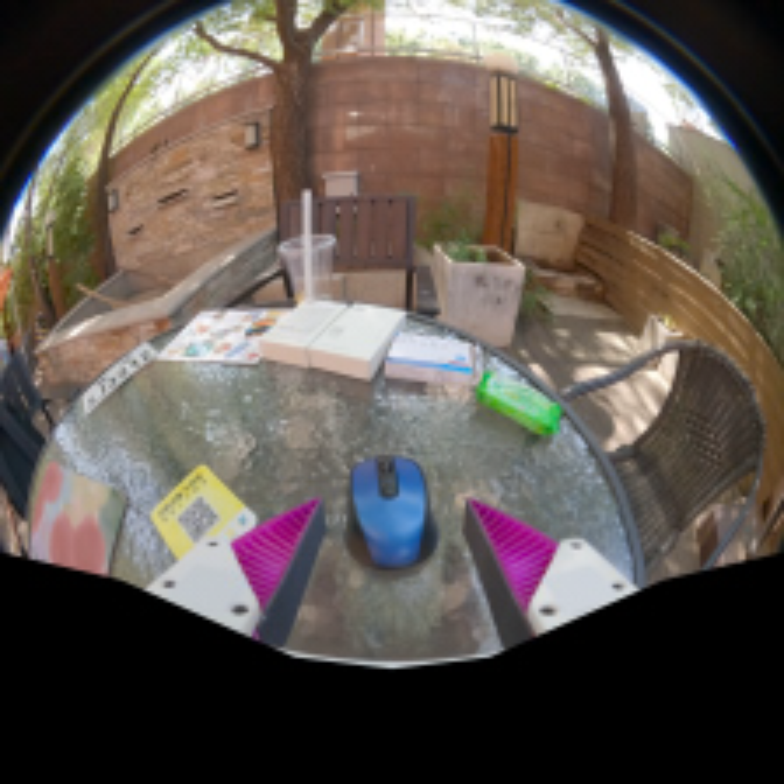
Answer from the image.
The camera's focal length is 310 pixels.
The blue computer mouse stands 36 mm high.
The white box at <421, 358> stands 18 mm high.
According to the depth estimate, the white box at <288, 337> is 348 mm from the camera.
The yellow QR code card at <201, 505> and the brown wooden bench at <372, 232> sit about 981 mm from each other.
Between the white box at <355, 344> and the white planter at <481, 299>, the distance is 1338 mm.
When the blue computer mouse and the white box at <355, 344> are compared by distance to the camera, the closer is the blue computer mouse.
